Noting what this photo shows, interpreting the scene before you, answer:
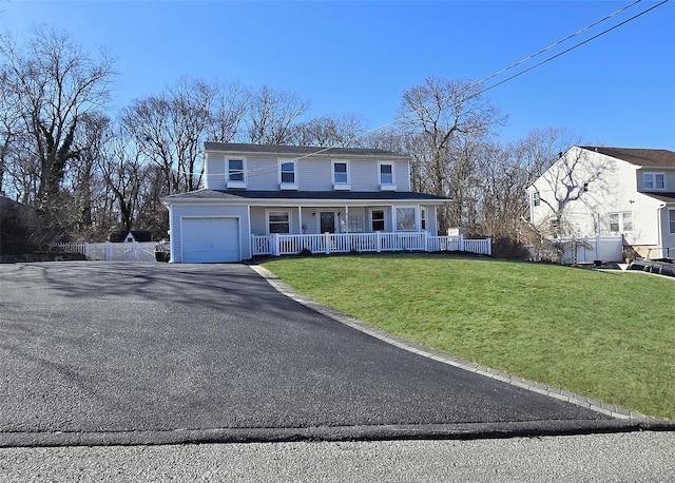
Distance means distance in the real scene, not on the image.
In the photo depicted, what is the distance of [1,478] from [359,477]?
2.39m

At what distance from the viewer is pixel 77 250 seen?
23609 mm

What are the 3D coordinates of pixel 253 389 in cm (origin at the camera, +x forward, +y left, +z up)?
(440, 88, -156)

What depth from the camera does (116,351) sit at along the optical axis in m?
5.26

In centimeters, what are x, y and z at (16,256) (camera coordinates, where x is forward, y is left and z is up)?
(2034, 1560, -74)

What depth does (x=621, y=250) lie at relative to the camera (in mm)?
26391

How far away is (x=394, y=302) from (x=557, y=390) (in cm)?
427

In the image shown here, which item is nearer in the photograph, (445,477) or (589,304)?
(445,477)

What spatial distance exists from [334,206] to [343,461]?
18229 mm

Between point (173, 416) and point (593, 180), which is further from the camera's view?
point (593, 180)

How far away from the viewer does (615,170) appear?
28203 mm

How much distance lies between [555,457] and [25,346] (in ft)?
19.8

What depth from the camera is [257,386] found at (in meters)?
4.48

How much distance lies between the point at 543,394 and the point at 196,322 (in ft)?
16.5

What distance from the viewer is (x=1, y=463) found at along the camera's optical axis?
293cm

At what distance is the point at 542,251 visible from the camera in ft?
76.7

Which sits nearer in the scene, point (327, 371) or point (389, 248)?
point (327, 371)

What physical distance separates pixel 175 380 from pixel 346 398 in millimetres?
1859

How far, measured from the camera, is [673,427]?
4.18 metres

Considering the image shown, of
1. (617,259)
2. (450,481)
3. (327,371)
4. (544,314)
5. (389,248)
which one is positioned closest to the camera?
(450,481)

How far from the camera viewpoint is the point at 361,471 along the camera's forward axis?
3.08 m

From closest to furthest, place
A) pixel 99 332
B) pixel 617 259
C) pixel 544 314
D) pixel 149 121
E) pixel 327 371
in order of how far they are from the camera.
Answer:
1. pixel 327 371
2. pixel 99 332
3. pixel 544 314
4. pixel 617 259
5. pixel 149 121

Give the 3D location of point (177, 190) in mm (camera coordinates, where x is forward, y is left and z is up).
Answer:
(40531, 15465, 4951)
